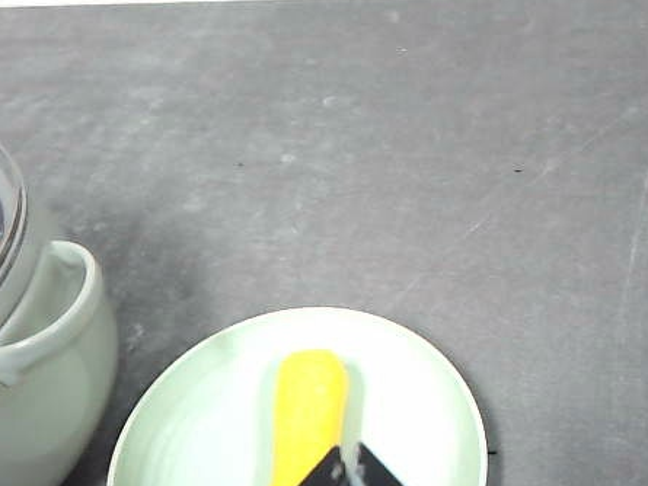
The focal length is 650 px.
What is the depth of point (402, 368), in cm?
38.7
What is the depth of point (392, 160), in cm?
52.9
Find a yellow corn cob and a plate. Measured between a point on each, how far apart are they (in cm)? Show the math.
Yellow corn cob: at (313, 377), depth ≈ 35.5 cm
Plate: at (190, 461), depth ≈ 37.3 cm
Difference in the image plane ≈ 8.7 cm
Depth difference = 37.3 - 35.5 = 1.8 cm
Total distance = sqrt(difference in the image plane^2 + depth difference^2) = sqrt(8.7^2 + 1.8^2) = 8.9 cm
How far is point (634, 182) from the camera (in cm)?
47.7
